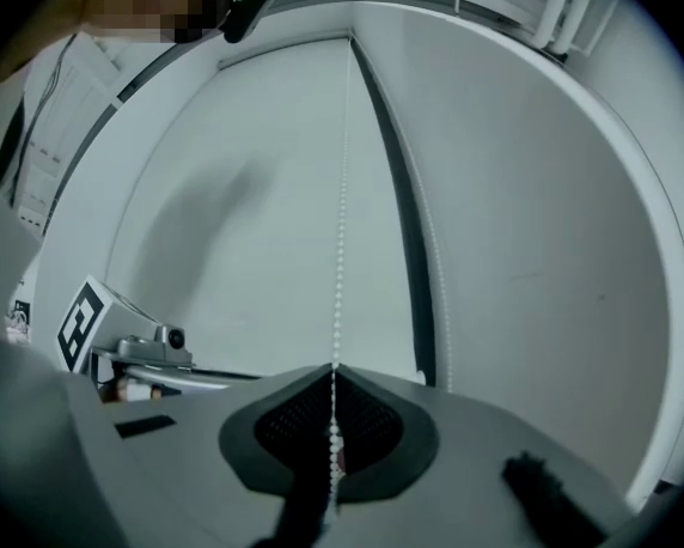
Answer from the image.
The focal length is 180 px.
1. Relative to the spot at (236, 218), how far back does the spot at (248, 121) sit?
About 3 inches
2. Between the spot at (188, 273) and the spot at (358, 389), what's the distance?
About 12 inches
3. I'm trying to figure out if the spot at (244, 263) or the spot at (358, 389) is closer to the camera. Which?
The spot at (358, 389)
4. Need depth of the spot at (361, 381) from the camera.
About 3 inches
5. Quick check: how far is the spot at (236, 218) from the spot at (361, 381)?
About 11 inches
